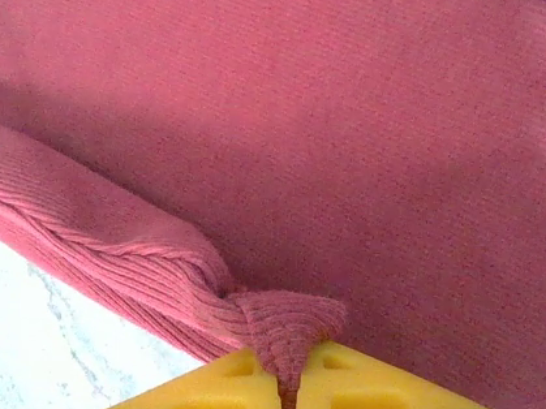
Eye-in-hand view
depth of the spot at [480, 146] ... 5.0 inches.
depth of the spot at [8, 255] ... 7.7 inches.
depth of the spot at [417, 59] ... 5.2 inches.
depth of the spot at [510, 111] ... 4.8 inches.
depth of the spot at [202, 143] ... 6.2 inches.
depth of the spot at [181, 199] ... 6.4 inches.
